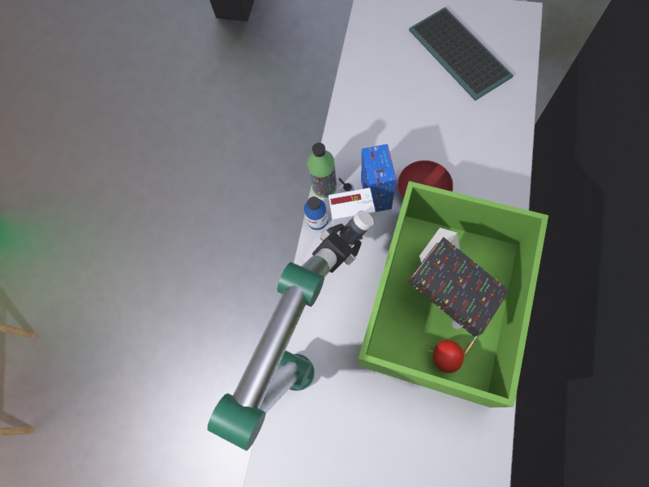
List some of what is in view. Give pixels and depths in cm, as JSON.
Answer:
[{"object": "bottle", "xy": [322, 171], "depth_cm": 111.1}, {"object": "box", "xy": [378, 175], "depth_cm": 106.8}, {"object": "keyboard", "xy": [461, 53], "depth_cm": 134.1}]

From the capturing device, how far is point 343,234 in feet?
3.372

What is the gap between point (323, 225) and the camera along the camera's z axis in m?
1.195

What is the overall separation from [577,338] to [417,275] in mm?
559

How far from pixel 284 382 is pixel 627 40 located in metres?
1.188

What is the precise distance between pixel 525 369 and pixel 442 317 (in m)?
0.646

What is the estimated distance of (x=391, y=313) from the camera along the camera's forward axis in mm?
1128

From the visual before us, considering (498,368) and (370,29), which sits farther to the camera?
(370,29)

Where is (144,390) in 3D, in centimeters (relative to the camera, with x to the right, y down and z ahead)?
(-71.4, 58.2, 190.2)

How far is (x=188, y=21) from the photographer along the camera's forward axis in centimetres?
251.4

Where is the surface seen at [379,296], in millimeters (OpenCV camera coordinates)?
(112, 108, 974)

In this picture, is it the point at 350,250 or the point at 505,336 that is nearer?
the point at 350,250

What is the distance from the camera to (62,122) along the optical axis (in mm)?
2357

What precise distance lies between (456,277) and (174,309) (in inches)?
54.50

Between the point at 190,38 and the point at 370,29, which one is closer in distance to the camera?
the point at 370,29

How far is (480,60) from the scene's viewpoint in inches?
52.34

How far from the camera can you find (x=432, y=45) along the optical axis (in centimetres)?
135.8

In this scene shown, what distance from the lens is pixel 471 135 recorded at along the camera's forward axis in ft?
4.178
